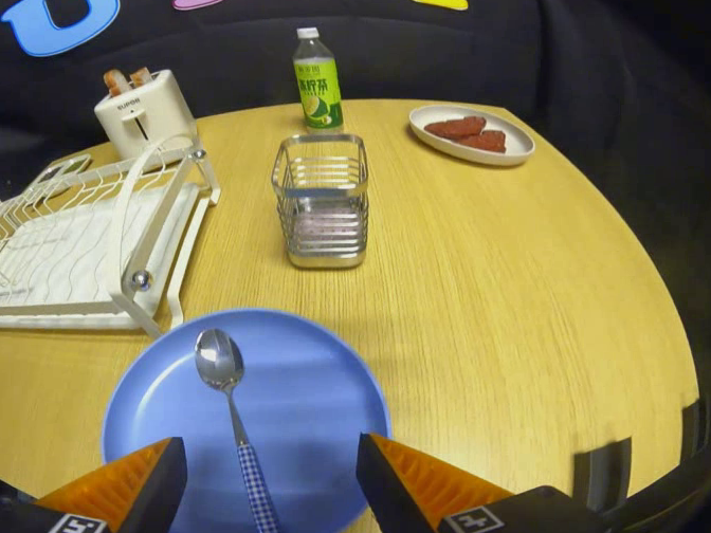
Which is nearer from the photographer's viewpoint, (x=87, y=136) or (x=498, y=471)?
(x=498, y=471)

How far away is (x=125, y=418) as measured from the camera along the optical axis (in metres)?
0.181

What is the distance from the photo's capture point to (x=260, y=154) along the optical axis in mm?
480

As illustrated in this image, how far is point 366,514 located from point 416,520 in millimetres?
129

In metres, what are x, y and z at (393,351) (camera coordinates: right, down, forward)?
(0.030, 0.071, 0.250)

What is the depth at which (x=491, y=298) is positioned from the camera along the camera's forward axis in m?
0.278

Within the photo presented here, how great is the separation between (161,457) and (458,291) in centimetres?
25.4

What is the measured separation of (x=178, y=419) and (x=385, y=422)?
0.470ft

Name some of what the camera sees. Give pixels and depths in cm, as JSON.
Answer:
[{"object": "spoon", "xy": [236, 420], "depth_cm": 20.0}, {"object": "basket", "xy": [322, 201], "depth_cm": 25.8}, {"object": "dish rack", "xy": [69, 251], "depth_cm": 33.9}, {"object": "blue plate", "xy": [316, 409], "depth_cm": 20.8}, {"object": "round wooden table", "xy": [520, 304], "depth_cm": 27.2}, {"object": "small white plate", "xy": [475, 136], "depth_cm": 47.2}]

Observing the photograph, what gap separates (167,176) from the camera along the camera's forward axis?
43.6 centimetres

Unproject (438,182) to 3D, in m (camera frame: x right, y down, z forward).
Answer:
(0.105, -0.118, 0.407)

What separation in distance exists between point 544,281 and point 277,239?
264mm

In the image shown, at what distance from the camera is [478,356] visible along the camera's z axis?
24.1 centimetres

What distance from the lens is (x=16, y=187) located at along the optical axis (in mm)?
649

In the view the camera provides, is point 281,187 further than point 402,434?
Yes

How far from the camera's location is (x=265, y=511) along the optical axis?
0.490 feet

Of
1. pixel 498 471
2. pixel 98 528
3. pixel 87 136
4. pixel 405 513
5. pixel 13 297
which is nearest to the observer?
pixel 98 528

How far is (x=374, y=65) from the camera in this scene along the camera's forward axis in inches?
26.19
